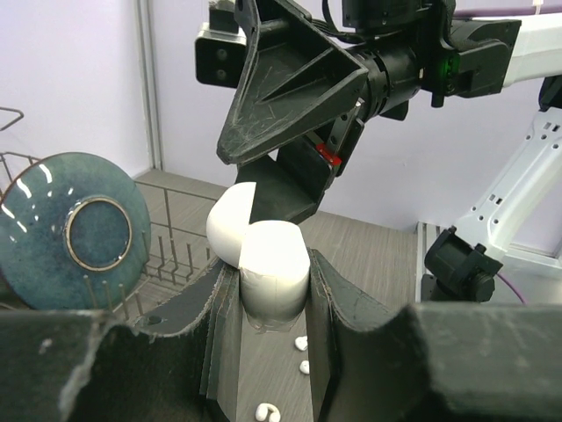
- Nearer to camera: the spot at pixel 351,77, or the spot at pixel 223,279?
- the spot at pixel 223,279
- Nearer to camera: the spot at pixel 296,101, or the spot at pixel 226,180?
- the spot at pixel 296,101
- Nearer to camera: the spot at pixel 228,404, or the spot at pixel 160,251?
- the spot at pixel 228,404
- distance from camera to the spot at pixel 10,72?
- approximately 0.583 meters
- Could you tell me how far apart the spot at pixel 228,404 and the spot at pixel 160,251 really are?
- approximately 0.566 meters
